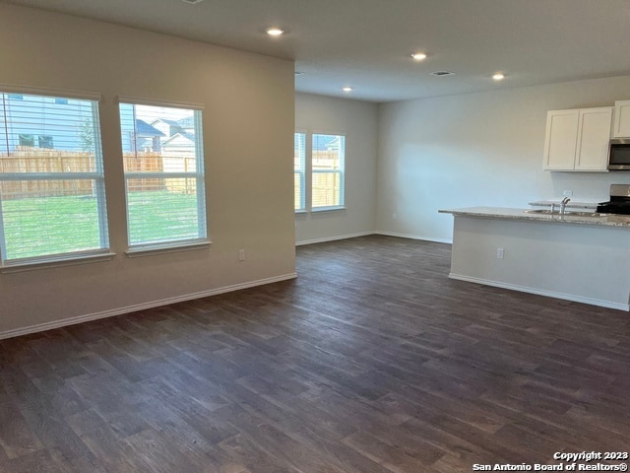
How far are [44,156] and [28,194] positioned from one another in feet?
1.14

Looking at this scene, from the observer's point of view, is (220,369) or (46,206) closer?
(220,369)

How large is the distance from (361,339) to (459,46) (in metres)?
3.12

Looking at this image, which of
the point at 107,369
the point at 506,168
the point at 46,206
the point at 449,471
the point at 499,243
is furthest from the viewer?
the point at 506,168

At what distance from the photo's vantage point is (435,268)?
247 inches

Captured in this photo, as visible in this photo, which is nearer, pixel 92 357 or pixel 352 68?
pixel 92 357

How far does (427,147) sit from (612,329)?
5.19 metres

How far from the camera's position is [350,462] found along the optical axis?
83.8 inches

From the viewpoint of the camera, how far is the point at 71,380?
116 inches

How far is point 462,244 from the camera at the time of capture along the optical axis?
565cm

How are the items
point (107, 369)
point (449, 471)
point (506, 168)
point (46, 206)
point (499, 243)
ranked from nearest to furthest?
point (449, 471) → point (107, 369) → point (46, 206) → point (499, 243) → point (506, 168)

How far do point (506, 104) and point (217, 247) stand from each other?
5.31m

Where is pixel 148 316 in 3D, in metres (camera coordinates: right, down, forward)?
(-1.59, 0.76, 4.21)

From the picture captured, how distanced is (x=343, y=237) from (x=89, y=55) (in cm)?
577

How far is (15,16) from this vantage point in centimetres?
347

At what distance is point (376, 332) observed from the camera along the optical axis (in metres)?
3.82

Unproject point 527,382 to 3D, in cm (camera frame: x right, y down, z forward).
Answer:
(141, 97, 294)

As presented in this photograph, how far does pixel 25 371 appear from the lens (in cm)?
308

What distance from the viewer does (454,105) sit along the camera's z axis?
7914 millimetres

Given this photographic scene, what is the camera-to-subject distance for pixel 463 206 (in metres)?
8.06

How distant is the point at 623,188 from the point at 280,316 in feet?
17.0

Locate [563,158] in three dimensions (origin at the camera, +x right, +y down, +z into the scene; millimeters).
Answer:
(3569, -1124, 6352)

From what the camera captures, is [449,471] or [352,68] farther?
[352,68]
